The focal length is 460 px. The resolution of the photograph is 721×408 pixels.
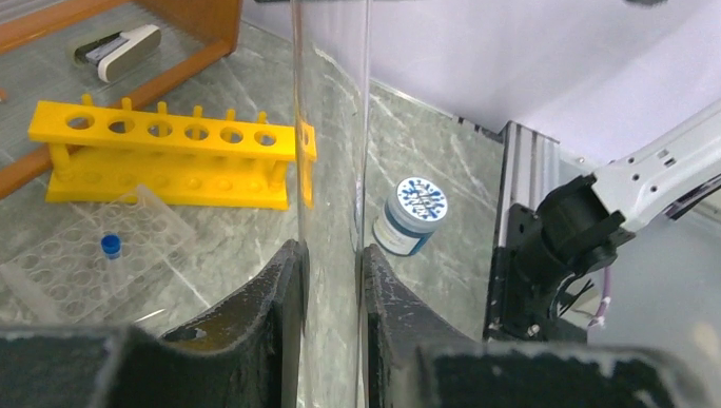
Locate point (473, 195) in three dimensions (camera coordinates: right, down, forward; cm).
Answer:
(15.5, -1.2, 62.4)

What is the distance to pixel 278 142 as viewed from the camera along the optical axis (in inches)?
17.44

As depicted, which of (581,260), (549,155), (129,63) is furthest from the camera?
(549,155)

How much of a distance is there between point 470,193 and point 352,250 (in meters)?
0.531

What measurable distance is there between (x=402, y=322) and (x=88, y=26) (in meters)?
0.631

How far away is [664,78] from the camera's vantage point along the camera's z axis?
64.0 cm

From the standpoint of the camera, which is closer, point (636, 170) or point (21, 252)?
point (21, 252)

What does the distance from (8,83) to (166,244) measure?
26.7 cm

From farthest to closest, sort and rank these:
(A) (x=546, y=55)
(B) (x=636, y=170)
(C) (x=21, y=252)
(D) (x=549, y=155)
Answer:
(D) (x=549, y=155) > (A) (x=546, y=55) > (B) (x=636, y=170) > (C) (x=21, y=252)

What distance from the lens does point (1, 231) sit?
1.303ft

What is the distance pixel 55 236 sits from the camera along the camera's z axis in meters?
0.395

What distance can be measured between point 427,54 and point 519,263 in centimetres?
35.7

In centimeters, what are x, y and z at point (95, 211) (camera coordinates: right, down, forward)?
(-25.7, 0.7, 43.6)

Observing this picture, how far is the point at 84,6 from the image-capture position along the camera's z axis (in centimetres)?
37.0

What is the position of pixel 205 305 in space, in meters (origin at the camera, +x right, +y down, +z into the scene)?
(-0.143, 0.093, 0.418)

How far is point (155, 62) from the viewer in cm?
57.8

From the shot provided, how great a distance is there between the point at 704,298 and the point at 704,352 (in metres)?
0.098

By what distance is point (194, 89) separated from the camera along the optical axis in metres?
0.575

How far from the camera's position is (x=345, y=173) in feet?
0.348

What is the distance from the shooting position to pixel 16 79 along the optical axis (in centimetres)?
49.2

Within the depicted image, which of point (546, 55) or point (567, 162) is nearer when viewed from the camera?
point (546, 55)

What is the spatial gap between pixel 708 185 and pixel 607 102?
0.285 metres

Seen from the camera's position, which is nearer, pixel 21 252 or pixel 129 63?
pixel 21 252
